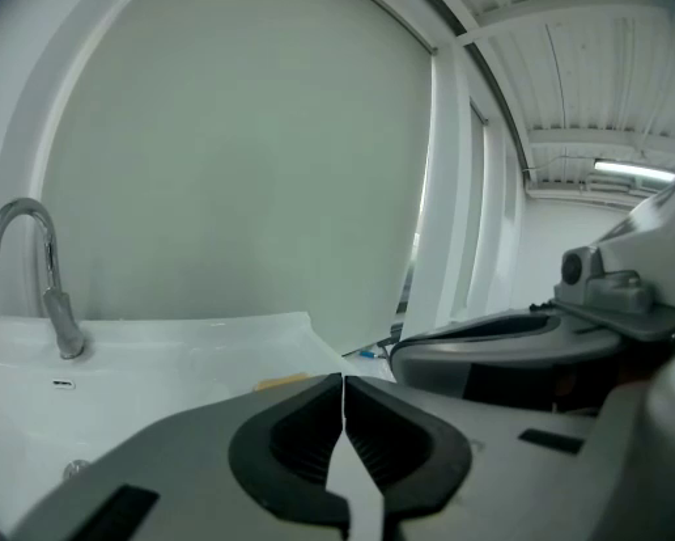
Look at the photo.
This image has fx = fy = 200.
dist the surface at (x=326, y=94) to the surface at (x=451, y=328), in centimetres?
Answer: ~88 cm
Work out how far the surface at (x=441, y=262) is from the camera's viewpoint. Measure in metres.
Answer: ~1.02 m
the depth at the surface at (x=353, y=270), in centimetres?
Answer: ~87 cm
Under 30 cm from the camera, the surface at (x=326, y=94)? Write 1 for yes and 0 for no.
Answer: 0
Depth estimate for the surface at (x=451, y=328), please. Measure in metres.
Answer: ~0.10 m
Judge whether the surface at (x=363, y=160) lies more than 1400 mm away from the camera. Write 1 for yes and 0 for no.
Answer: 0
